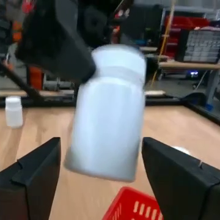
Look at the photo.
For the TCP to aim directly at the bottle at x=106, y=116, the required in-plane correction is 0.3 centimetres right and 1.6 centimetres up.
